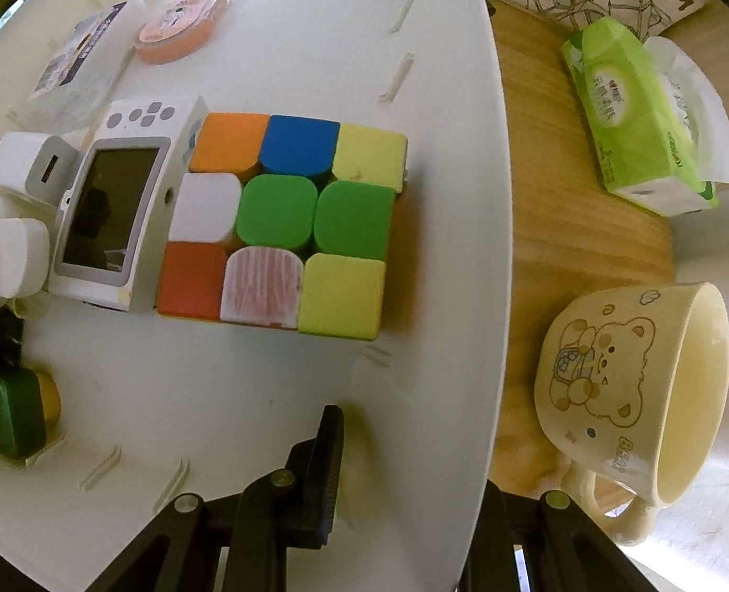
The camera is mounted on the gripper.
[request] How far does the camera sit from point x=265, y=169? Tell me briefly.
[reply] Relative to the camera, point x=265, y=169 sits at a depth of 105 millimeters.
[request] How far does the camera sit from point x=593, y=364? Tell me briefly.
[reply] Relative to the camera, point x=593, y=364 sits at a depth of 145 millimeters.
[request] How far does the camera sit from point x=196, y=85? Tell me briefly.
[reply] Relative to the camera, point x=196, y=85 sits at a depth of 174 millimeters.
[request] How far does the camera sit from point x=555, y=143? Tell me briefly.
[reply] Relative to the camera, point x=555, y=143 sits at a depth of 225 millimeters.
